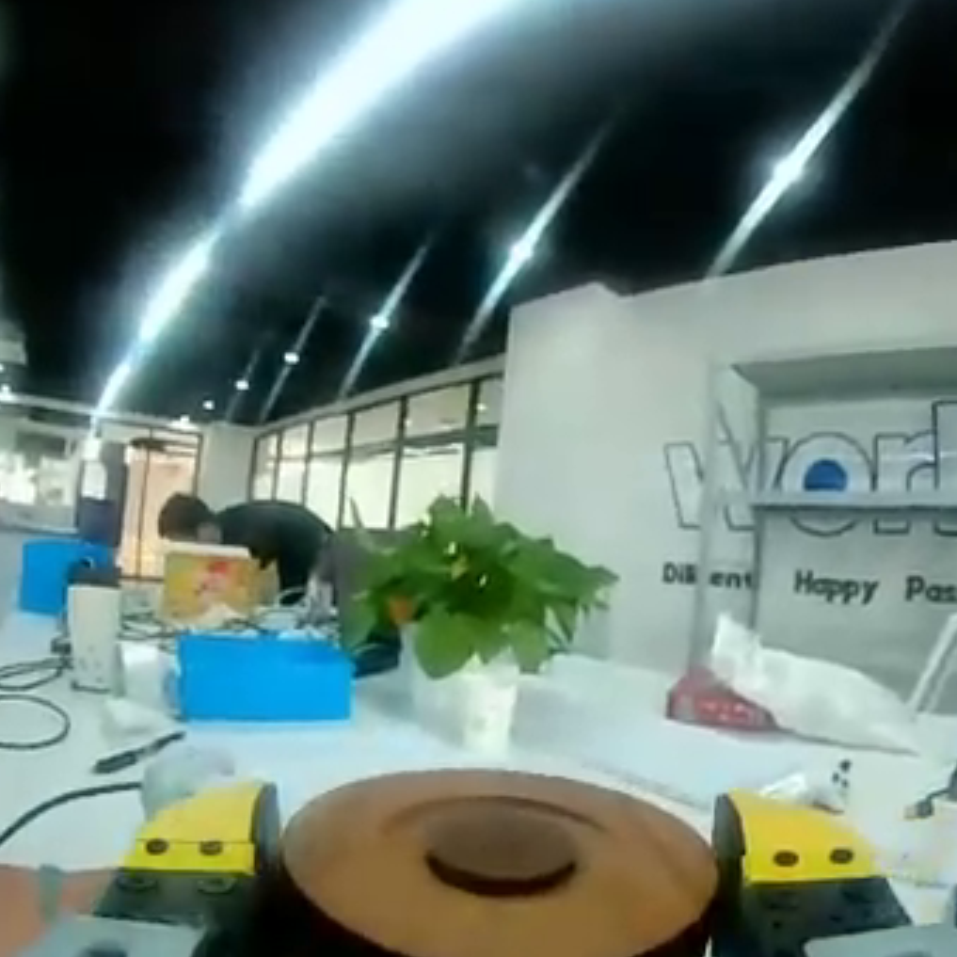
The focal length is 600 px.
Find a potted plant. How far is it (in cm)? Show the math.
Position in the image: (486, 599)
Endpoints: (378, 548), (543, 662)
Size in the image = √((543 − 378)² + (662 − 548)²) = 201 px
True size ≈ 28.3 cm
Depth = focal length × true size / size in the image = 600 × 28.3 / 201 = 84.5 cm
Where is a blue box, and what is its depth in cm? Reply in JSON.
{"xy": [249, 678], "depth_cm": 65.2}
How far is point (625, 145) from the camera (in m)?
2.444
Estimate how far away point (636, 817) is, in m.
0.096
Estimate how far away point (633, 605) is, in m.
3.143
